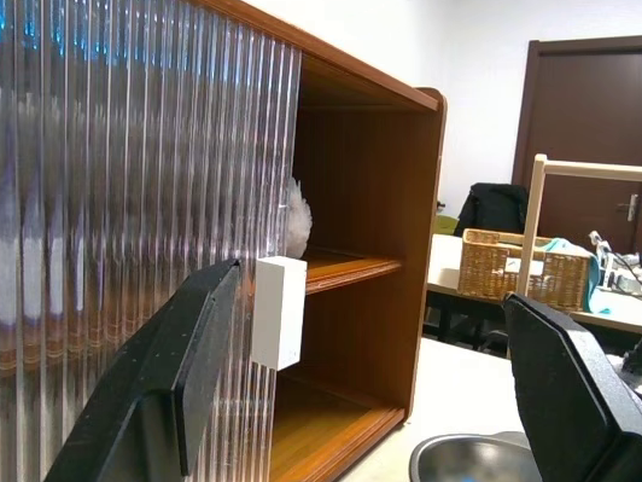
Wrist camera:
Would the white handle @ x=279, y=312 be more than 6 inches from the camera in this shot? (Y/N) Y
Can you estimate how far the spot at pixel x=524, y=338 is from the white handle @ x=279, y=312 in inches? Approximately 6.4 inches.
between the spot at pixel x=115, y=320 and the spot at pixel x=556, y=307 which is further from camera The spot at pixel x=556, y=307, by depth.
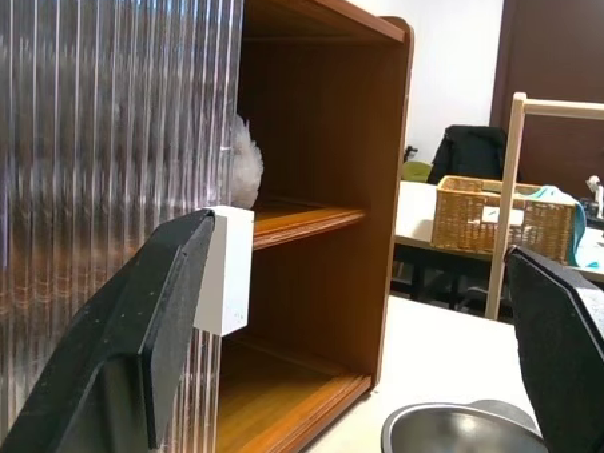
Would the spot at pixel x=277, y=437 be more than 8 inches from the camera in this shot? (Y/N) Y
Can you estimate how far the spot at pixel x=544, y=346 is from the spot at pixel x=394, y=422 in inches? Approximately 11.9 inches.
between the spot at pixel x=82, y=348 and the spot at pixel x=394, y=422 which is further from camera The spot at pixel x=394, y=422, by depth.
